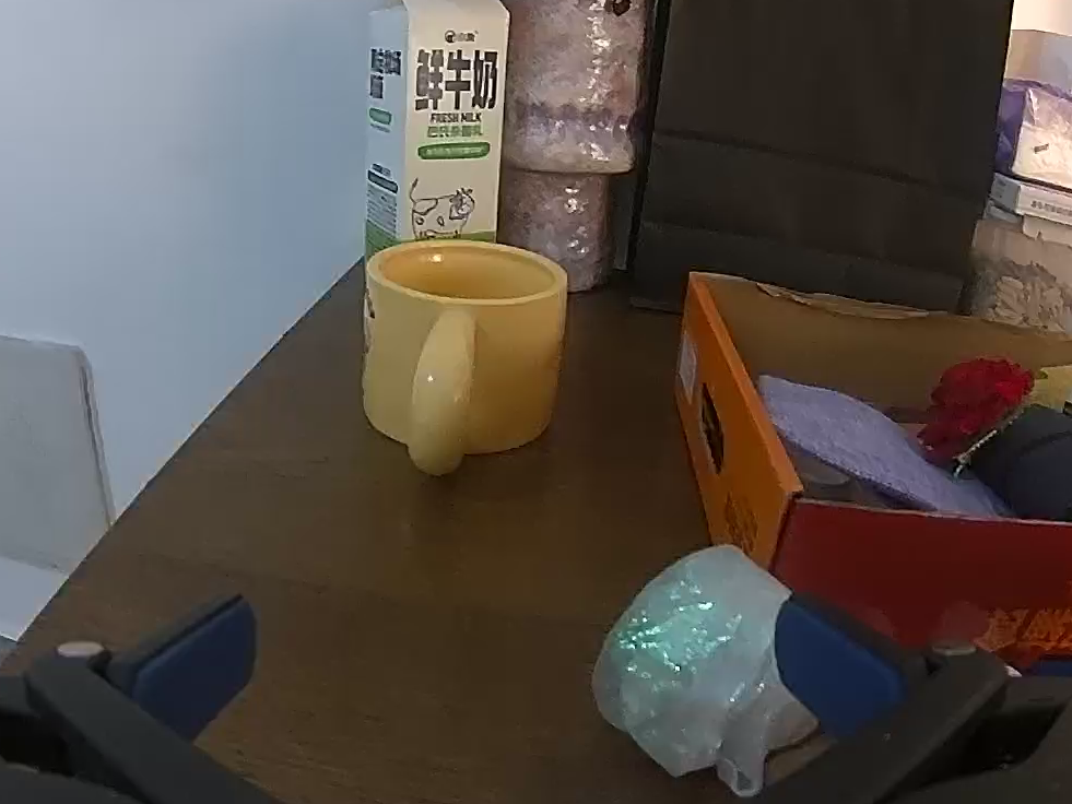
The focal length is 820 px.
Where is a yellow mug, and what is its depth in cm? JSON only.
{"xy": [466, 323], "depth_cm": 33.9}
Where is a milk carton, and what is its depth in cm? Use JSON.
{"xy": [435, 91], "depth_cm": 49.5}
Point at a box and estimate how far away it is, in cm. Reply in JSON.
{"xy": [1024, 589], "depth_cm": 23.8}
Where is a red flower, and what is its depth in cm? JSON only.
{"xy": [975, 397], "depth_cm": 32.0}
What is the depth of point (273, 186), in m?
0.717
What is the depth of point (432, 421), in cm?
31.9
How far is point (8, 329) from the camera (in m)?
0.819
